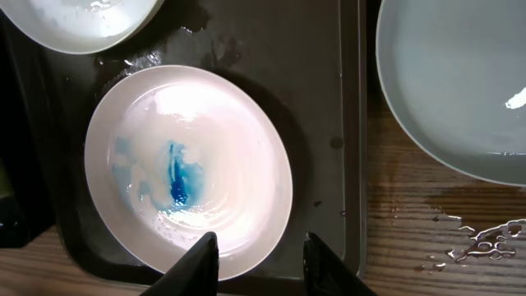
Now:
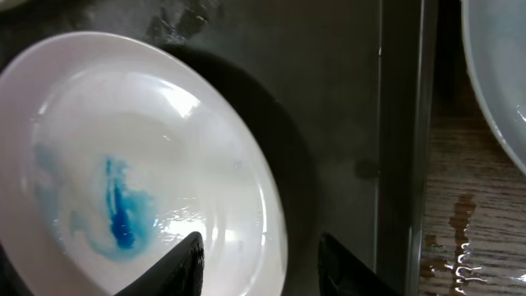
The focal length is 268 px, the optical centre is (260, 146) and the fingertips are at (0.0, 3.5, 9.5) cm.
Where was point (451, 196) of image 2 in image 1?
[385, 157]
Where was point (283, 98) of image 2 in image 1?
[287, 102]
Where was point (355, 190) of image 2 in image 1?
[331, 155]
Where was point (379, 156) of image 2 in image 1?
[343, 135]
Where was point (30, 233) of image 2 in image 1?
[111, 198]
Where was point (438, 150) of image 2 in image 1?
[375, 130]
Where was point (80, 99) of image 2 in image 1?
[153, 105]
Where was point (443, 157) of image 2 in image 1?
[378, 134]
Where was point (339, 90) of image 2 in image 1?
[319, 97]
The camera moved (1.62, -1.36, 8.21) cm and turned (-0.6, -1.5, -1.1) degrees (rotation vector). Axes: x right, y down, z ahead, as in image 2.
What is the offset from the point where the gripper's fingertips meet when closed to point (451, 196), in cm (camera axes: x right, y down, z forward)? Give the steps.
Match in image 1: (385, 157)
Lens distortion: small
Corrected for the turn = (385, 157) rotated by (0.6, 1.5, 1.1) degrees = (393, 157)
Disparity in x = 393 - 451 = -58 px
Pixels from centre = 393 - 260 = 133 px
Depth = (focal length × move right - pixels from centre × move ahead) / disparity = (268 × 1.62 - 133 × 8.21) / (-58) = (434.16 - 1091.93) / (-58) = -657.77 / (-58) = 11.3 cm
Right of the camera = (x - centre x) × depth / focal length = (451 - 260) × 11.3 / 268 = 8.1 cm
Down from the camera = (y - centre y) × depth / focal length = (196 - 146) × 11.3 / 268 = 2.1 cm
Offset = (right, down, depth) - fingertips = (8.1, 2.1, 11.3) - (0.0, 3.5, 9.5) = (8.1, -1.4, 1.8) cm
Is that point where the fingertips would close? no
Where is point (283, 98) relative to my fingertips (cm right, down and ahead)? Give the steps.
Match in image 1: (287, 102)
Lens distortion: small
Corrected for the turn = (287, 102) rotated by (0.6, 1.5, 1.1) degrees = (295, 100)
Disparity in x = 295 - 283 = 12 px
Pixels from centre = 295 - 260 = 35 px
Depth = (focal length × move right - pixels from centre × move ahead) / disparity = (268 × 1.62 - 35 × 8.21) / 12 = (434.16 - 287.35) / 12 = 146.81 / 12 = 12.2 cm
Right of the camera = (x - centre x) × depth / focal length = (283 - 260) × 12.2 / 268 = 1.0 cm
Down from the camera = (y - centre y) × depth / focal length = (98 - 146) × 12.2 / 268 = -2.2 cm
Offset = (right, down, depth) - fingertips = (1.0, -2.2, 12.2) - (0.0, 3.5, 9.5) = (1.0, -5.7, 2.7) cm
Is that point where the fingertips would close? no
